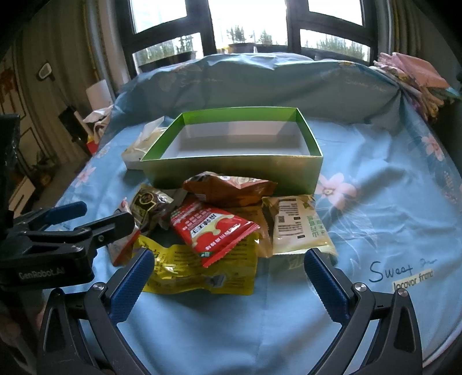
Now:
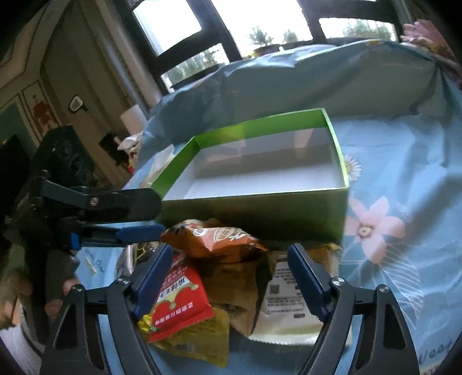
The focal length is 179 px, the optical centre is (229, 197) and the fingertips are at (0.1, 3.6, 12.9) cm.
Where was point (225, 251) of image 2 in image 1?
[246, 191]
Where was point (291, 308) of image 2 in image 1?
[294, 232]
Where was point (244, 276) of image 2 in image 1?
[255, 213]
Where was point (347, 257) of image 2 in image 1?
[319, 206]
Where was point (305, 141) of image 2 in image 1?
[277, 130]
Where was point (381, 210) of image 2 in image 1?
[338, 180]
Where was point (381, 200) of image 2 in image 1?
[338, 174]
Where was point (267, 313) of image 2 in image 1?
[279, 237]
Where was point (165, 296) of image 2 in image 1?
[200, 230]
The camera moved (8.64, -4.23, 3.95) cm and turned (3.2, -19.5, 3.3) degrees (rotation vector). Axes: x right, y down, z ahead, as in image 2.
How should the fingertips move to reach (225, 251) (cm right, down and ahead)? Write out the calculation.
Same point in image 1: (246, 191)
Lens distortion: small
Corrected for the turn = (246, 191) rotated by (-3.2, 19.5, -3.3) degrees = (312, 198)
Parallax in x = 312 - 225 = 87 px
Pixels from centre = 312 - 229 = 83 px
Depth = (focal length * move right - pixels from centre * move ahead) / parallax = (179 * 8.64 - 83 * 3.95) / 87 = (1546.56 - 327.85) / 87 = 1218.71 / 87 = 14.0 cm
Right of the camera ≈ -0.3 cm
Down from the camera ≈ 4.4 cm
Offset = (right, down, depth) - fingertips = (-0.3, 4.4, 14.0) - (0.1, 3.6, 12.9) = (-0.4, 0.8, 1.1) cm
If I closed now, would that point be between the fingertips? maybe
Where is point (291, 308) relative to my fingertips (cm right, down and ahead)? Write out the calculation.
Same point in image 1: (294, 232)
Lens distortion: large, but it has little effect on this depth
Corrected for the turn = (294, 232) rotated by (-3.2, 19.5, -3.3) degrees = (381, 245)
Parallax in x = 381 - 291 = 90 px
Pixels from centre = 381 - 229 = 152 px
Depth = (focal length * move right - pixels from centre * move ahead) / parallax = (179 * 8.64 - 152 * 3.95) / 90 = (1546.56 - 600.4) / 90 = 946.16 / 90 = 10.5 cm
Right of the camera ≈ 4.5 cm
Down from the camera ≈ 8.0 cm
Offset = (right, down, depth) - fingertips = (4.5, 8.0, 10.5) - (0.1, 3.6, 12.9) = (4.4, 4.4, -2.4) cm
If I closed now, would that point be between the fingertips? no
